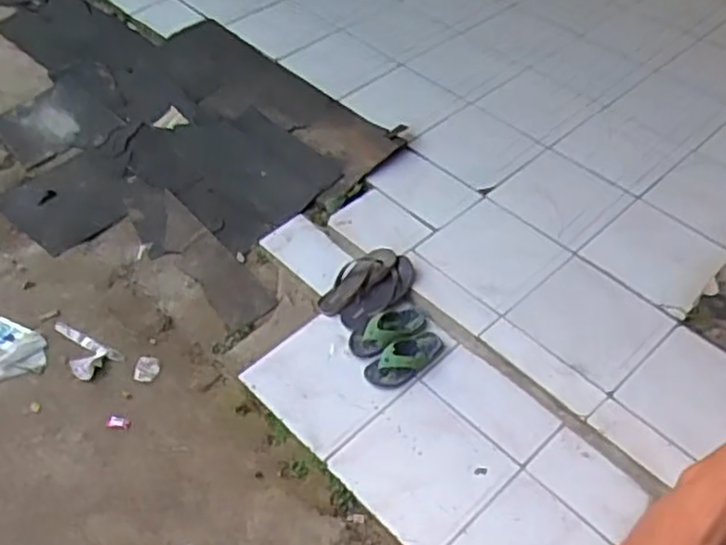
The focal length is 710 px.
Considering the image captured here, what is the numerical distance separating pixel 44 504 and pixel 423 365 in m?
0.833

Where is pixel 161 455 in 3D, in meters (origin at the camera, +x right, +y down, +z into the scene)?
(-0.422, 0.382, 1.468)

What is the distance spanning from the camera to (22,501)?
1.388 meters

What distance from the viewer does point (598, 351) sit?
5.223 feet

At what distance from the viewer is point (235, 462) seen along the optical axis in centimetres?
147.4

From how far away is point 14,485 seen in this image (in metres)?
1.408

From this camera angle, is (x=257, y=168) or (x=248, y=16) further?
(x=248, y=16)

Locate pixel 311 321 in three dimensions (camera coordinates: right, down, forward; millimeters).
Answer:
(-123, 117, 1694)

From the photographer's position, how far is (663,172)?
6.481 ft

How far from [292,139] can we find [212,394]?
83.7 centimetres

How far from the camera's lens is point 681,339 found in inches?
63.81

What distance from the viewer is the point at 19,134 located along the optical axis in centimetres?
215.1

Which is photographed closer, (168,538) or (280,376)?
(168,538)

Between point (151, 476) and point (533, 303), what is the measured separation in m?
0.939

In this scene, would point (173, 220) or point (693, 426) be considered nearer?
point (693, 426)

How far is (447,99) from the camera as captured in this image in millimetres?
2168

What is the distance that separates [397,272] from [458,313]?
18.0cm

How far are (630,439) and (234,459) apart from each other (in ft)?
2.697

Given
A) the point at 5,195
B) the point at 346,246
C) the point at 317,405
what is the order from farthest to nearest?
1. the point at 5,195
2. the point at 346,246
3. the point at 317,405

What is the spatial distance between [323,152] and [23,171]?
0.881 meters

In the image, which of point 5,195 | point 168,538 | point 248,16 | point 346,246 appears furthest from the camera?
point 248,16

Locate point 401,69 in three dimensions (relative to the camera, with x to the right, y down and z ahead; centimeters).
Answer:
(12.1, -64.7, 226.5)

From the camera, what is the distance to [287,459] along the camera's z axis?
1.482m
